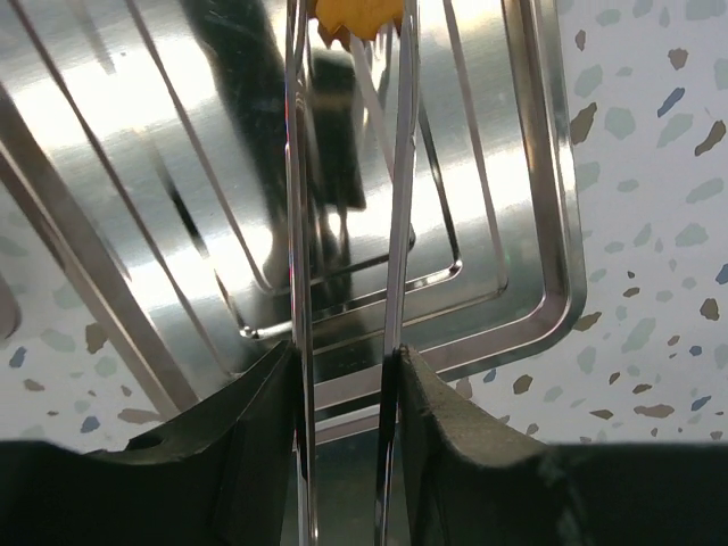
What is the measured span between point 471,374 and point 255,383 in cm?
19.2

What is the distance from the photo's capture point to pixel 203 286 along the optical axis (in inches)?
9.51

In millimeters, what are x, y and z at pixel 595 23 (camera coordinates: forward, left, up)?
(204, -104, 118)

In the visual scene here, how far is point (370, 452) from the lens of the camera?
0.30 metres

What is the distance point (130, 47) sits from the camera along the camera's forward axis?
191 millimetres

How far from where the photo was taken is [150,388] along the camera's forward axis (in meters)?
0.26

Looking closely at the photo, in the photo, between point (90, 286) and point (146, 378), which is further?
point (146, 378)

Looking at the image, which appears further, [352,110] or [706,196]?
[706,196]

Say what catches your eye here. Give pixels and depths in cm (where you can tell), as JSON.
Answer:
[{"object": "ribbed tray", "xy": [535, 228], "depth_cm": 24.3}, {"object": "orange cookie", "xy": [355, 16]}]

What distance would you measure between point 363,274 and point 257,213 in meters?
0.07

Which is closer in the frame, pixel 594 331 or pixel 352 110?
pixel 352 110

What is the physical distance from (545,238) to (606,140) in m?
0.06

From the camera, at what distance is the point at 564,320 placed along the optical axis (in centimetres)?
25.9

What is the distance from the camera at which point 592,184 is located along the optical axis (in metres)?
0.24

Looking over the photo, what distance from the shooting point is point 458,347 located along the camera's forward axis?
27.0 centimetres

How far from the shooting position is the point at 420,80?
0.21 meters

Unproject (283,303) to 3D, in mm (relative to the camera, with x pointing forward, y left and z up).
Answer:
(250, 49, -15)

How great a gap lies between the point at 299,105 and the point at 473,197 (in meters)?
0.10
